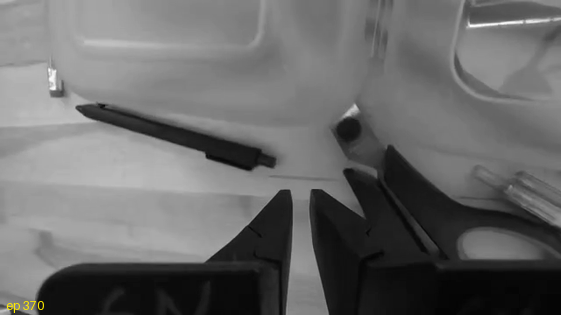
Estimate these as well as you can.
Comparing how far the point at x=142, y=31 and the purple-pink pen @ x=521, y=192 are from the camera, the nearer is the purple-pink pen @ x=521, y=192.
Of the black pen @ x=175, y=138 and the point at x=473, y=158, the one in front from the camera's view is the point at x=473, y=158.
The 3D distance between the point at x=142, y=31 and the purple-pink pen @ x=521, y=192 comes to 0.207 metres.
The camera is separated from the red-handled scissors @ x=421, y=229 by 0.127 metres.
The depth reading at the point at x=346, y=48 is 0.125 metres.
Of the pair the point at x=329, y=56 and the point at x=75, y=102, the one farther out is the point at x=75, y=102.
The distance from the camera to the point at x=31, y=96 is 0.216 metres.
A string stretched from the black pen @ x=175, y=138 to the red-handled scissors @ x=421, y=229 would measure 0.138 metres.
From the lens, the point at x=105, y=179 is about 0.206 metres away.
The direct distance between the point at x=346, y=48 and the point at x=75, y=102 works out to 0.189 metres.
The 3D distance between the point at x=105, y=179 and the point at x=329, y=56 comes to 0.179 metres.
